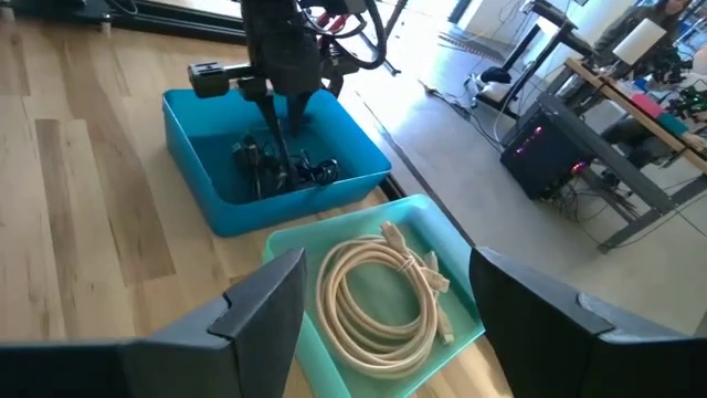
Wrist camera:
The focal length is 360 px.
Operator: With respect to the gripper, is the blue bin at pixel x=210, y=123 located on the left or on the right?
Robot: left
Operator: how far away is the blue bin at pixel x=210, y=123 from the camera in this shot
(Unit: millimeters) Digits only.
Robot: 483
Operator: How far forward of the tool tip is the teal bin at pixel x=379, y=286, along the tool axis? (Unit: millimeters) Digits only.
Robot: 281
